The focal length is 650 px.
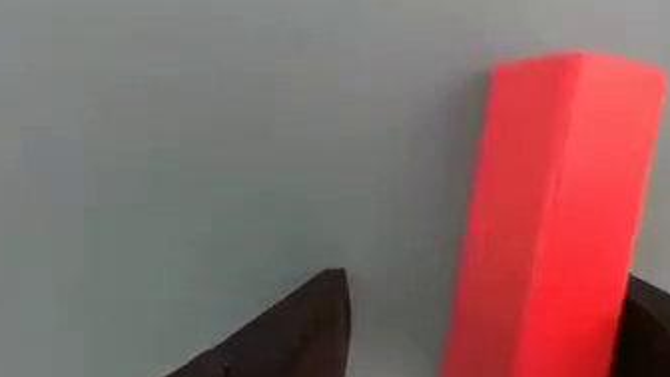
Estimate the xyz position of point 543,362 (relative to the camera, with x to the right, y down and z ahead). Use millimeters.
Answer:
(28, 23, 84)

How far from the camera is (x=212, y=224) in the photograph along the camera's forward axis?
0.105m

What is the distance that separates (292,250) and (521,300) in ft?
0.129

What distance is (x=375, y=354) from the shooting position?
0.366 ft

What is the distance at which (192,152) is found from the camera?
10.4 centimetres

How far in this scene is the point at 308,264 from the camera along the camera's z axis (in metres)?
0.108

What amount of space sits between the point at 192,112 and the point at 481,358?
0.058 metres

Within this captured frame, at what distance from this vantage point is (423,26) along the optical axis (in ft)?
0.349

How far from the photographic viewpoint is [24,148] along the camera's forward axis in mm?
101

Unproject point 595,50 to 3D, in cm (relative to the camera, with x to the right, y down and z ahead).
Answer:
(4.7, -2.5, 11.1)

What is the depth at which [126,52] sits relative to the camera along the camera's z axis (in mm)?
101

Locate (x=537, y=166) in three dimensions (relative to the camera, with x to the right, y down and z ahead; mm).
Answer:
(28, -3, 86)

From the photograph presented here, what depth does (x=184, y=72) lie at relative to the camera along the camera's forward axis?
102mm

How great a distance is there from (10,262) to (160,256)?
0.021 m

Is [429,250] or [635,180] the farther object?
[429,250]

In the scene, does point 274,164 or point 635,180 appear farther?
point 274,164

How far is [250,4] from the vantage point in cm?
10.2

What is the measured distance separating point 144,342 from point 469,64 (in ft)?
0.229

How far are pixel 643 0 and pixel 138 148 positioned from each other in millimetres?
90

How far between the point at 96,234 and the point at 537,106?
69 millimetres
